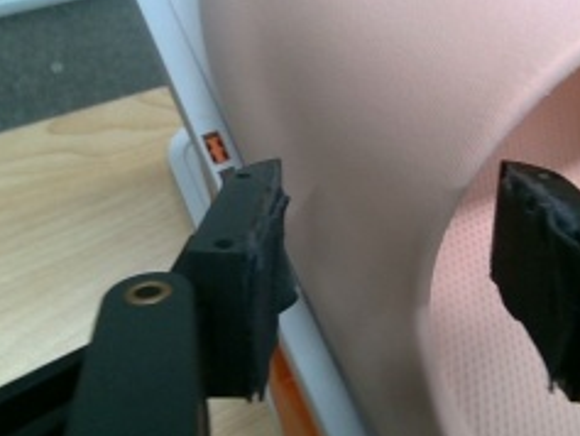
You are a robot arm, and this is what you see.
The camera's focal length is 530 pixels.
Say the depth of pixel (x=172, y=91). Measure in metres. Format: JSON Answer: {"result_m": 0.162}
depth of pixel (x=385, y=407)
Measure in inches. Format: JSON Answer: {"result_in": 5.0}
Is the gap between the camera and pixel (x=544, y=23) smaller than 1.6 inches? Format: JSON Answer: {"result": false}
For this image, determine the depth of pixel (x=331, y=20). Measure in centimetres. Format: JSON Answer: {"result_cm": 12.3}
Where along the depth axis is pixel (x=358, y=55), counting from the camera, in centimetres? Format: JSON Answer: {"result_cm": 9.9}
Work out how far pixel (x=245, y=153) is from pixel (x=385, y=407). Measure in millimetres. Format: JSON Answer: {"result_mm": 75}
